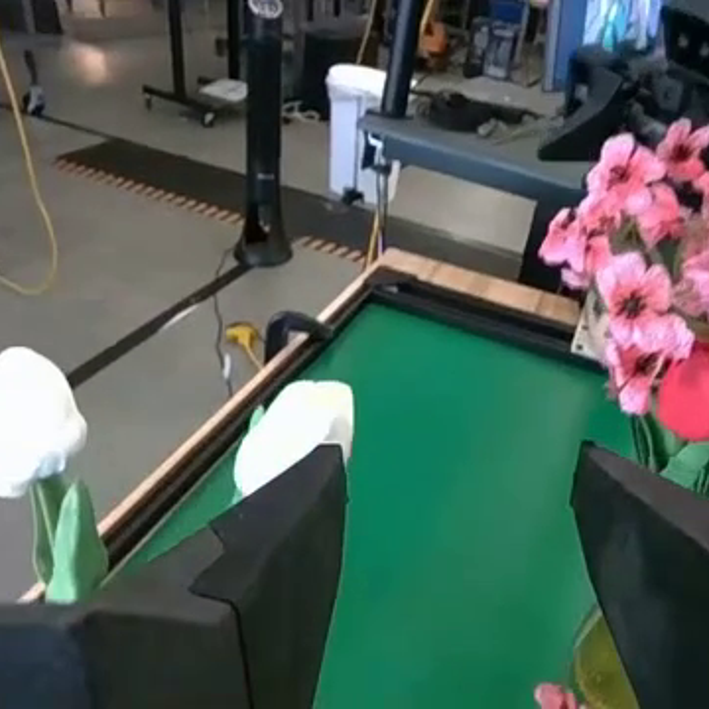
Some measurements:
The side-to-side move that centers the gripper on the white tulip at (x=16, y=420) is 13.2 cm left.
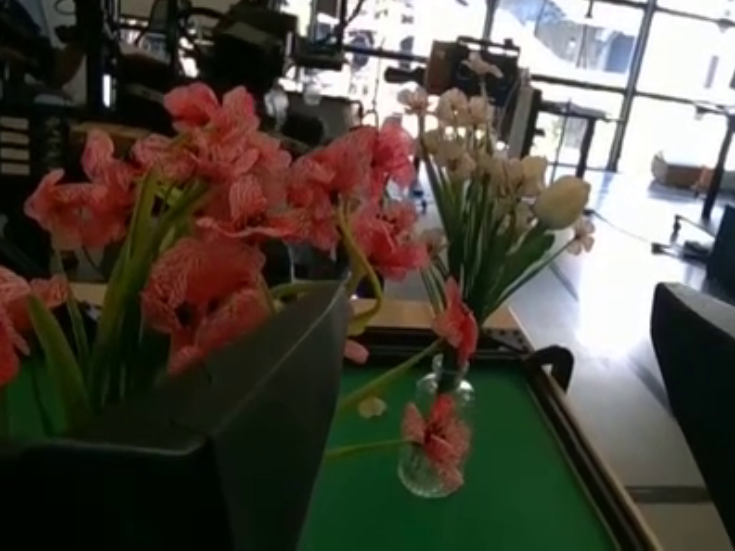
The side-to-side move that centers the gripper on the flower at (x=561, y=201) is 6.7 cm right.
